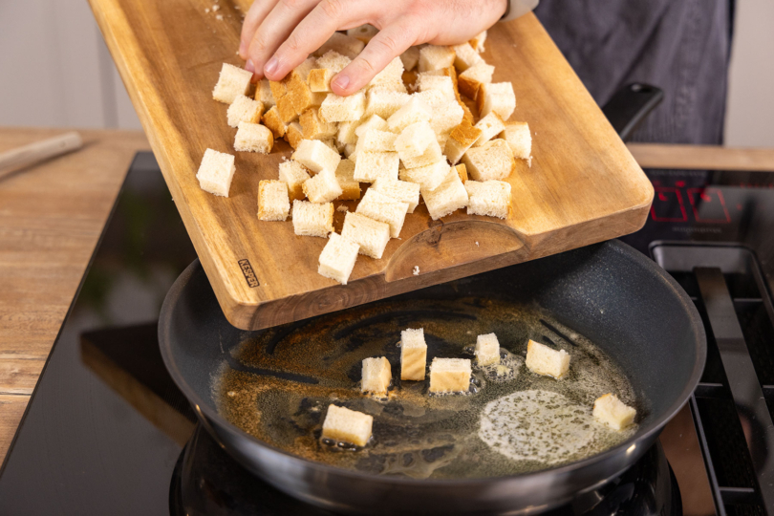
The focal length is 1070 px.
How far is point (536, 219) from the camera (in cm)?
60.3
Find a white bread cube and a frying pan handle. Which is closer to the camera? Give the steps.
White bread cube: at (383, 210), depth ~ 57.9 cm
Frying pan handle: at (632, 107), depth ~ 73.0 cm
Comparison: 57.9 < 73.0
Closer to the camera: white bread cube
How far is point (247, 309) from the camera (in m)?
0.552
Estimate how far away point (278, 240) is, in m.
0.580
